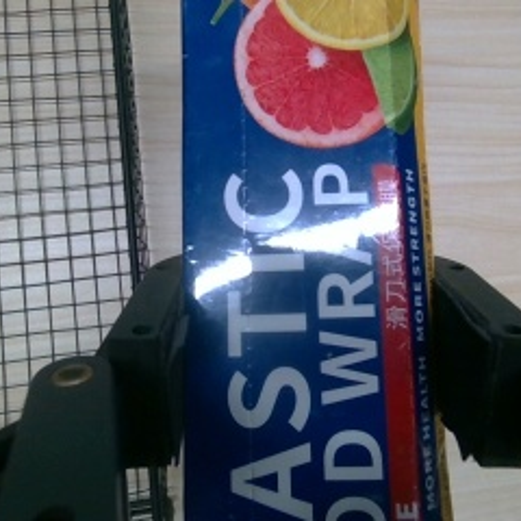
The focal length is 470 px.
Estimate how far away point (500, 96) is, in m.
0.30
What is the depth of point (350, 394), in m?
0.08
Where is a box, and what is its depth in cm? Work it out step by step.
Position in the image: (313, 430)
Edges: (186, 261), (429, 259)
Size in the image = √((429 − 186)² + (261 − 259)²) = 243 px
Actual size ≈ 4.2 cm
Depth = focal length × actual size ÷ size in the image = 470 × 4.2 ÷ 243 = 8.1 cm
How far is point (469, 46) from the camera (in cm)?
30.3
